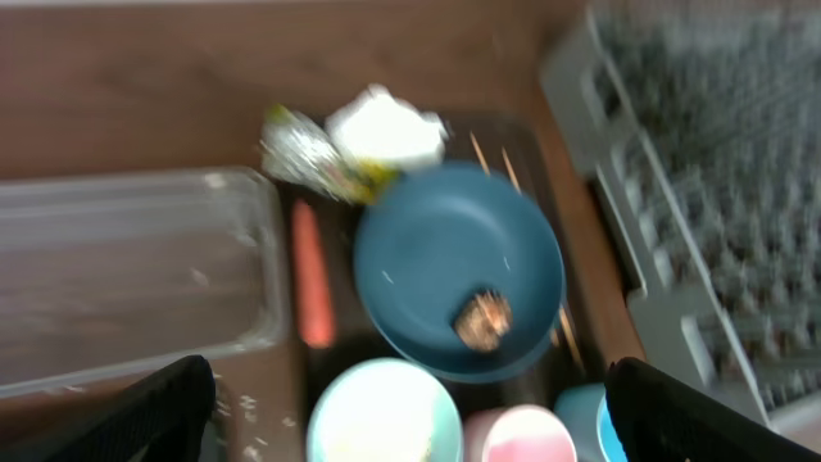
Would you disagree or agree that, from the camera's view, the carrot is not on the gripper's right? agree
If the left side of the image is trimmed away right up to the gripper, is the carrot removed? yes
